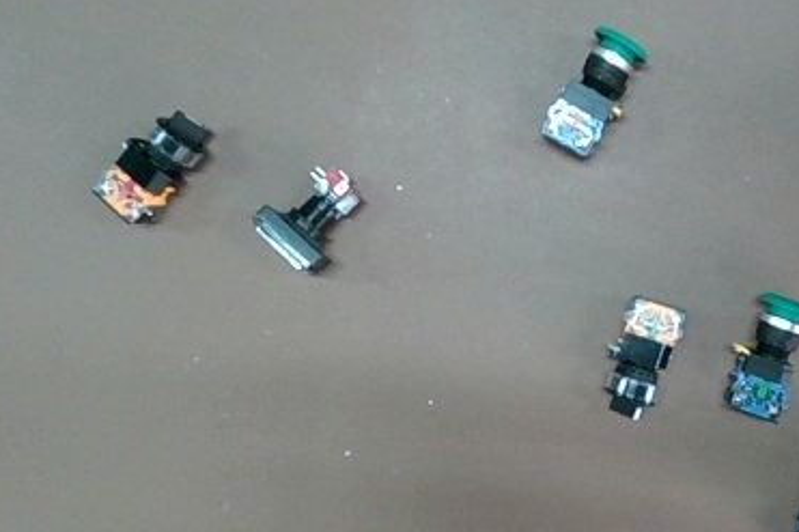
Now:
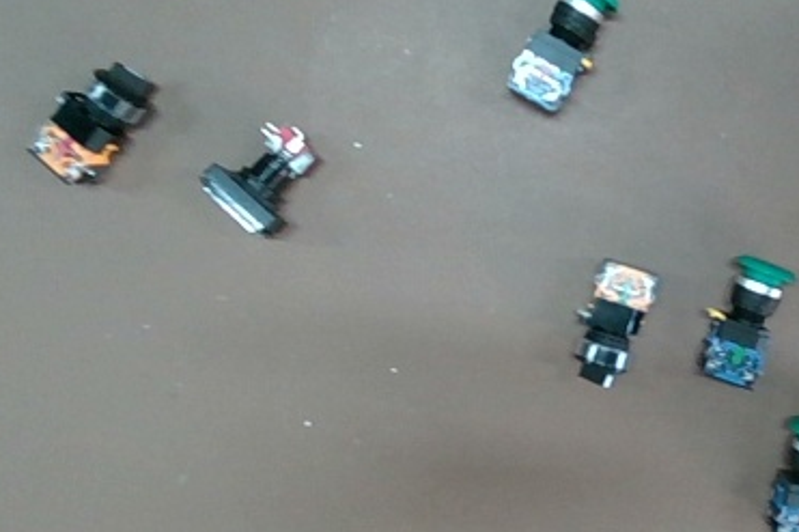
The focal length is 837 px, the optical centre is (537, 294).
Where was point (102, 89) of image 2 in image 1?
[163, 135]
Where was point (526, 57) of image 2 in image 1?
[560, 105]
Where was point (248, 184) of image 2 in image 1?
[297, 224]
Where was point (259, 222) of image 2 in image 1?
[306, 260]
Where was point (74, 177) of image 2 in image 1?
[134, 217]
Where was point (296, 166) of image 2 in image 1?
[341, 208]
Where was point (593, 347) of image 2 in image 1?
[623, 381]
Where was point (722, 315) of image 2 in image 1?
[747, 350]
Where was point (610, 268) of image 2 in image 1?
[639, 304]
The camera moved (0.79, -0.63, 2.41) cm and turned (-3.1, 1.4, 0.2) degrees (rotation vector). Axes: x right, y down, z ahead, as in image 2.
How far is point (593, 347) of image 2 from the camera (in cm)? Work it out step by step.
Same point in image 1: (623, 381)
Lens distortion: small
With the camera's turn undone = (623, 381) rotated by (3.1, -1.4, -0.2) degrees = (602, 335)
Parallax in y = 335 - 347 = -12 px
Pixels from centre = 335 - 294 = 41 px
Depth = (focal length * move down - pixels from centre * move ahead) / parallax = (837 * (-0.63) - 41 * 2.41) / (-12) = (-527.31 - 98.81) / (-12) = -626.12 / (-12) = 52.2 cm
